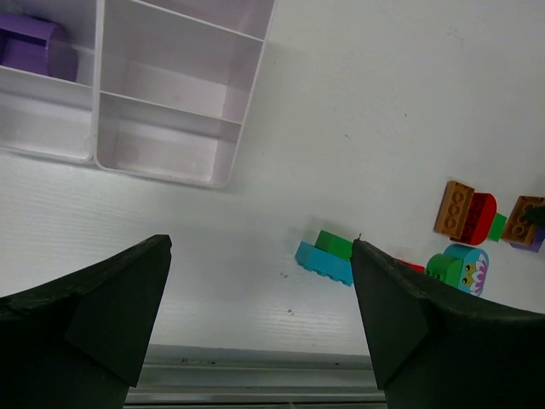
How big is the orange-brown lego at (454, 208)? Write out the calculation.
Real size: about 6.4 cm
Edge pixels: (446, 235), (462, 183)
Size in pixels = sqrt((462 - 446)^2 + (235 - 183)^2) = 54 px
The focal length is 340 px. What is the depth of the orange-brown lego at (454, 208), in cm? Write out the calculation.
Depth = focal length * real size / size in pixels = 340 * 6.4 / 54 = 40.3 cm
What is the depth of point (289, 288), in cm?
35.3
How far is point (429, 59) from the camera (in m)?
0.38
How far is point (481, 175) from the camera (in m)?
0.41
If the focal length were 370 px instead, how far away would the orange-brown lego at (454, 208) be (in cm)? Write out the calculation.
Depth = focal length * real size / size in pixels = 370 * 6.4 / 54 = 43.9 cm
